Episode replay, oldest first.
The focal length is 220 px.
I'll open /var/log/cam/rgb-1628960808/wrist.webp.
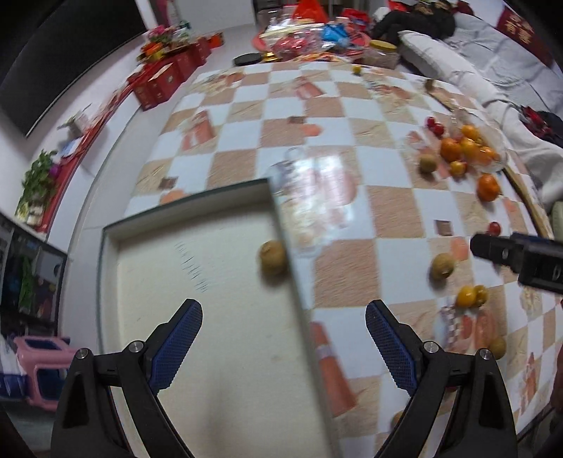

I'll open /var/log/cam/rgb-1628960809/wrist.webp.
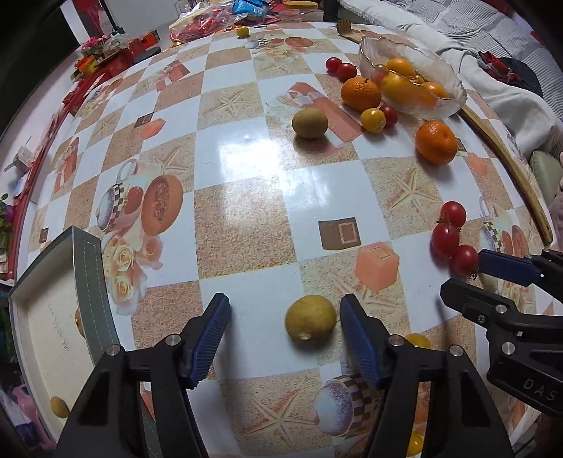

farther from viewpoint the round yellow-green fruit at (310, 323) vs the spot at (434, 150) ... The spot at (434, 150).
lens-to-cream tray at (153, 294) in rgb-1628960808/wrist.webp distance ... 19.2 centimeters.
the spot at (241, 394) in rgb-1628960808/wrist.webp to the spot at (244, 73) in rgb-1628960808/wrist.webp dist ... 55.5 centimeters.
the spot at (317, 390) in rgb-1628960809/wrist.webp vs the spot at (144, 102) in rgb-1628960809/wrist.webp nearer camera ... The spot at (317, 390) in rgb-1628960809/wrist.webp.
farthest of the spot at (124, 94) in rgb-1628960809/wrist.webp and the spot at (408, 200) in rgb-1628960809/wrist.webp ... The spot at (124, 94) in rgb-1628960809/wrist.webp.
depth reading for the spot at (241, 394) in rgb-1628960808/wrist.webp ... 15.3 centimeters.
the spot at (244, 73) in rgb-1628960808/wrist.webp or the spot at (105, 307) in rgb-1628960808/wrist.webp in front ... The spot at (105, 307) in rgb-1628960808/wrist.webp.
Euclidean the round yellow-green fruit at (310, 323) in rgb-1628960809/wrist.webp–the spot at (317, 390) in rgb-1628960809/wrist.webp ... 5.0 centimeters.
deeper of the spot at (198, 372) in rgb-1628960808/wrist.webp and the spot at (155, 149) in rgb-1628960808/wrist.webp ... The spot at (155, 149) in rgb-1628960808/wrist.webp.
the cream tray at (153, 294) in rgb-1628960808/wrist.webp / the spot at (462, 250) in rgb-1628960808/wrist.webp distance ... 34.4 centimeters.
